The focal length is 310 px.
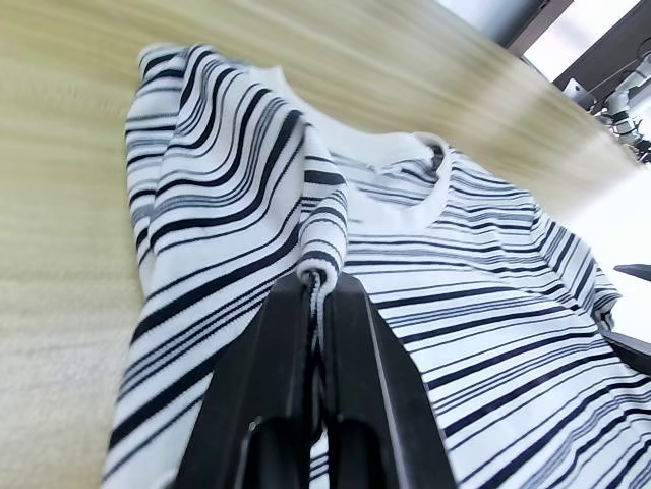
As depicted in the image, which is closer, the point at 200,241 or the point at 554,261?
the point at 200,241

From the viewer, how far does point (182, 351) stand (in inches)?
3.51

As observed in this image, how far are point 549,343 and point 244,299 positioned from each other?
18.4 centimetres

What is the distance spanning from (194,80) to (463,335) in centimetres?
18.0

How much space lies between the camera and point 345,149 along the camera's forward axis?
0.641 feet

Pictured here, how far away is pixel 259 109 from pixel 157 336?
0.105 m

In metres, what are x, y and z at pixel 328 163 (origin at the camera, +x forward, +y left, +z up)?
(0.133, 0.000, 0.043)

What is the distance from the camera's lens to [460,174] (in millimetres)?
250

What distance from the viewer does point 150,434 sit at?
0.080 meters

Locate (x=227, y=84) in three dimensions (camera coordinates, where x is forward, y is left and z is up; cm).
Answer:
(14.4, 4.7, 8.3)

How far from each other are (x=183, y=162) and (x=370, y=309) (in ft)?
0.341

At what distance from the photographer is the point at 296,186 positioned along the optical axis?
12.9 centimetres

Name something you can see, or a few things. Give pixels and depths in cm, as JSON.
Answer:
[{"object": "sleeve hem", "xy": [320, 267], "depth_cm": 8.6}]

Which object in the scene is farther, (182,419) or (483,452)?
(483,452)

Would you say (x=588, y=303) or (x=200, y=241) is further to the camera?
(x=588, y=303)

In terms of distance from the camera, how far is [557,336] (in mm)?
193

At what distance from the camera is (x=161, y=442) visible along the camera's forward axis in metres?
0.080

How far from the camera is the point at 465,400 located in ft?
0.456
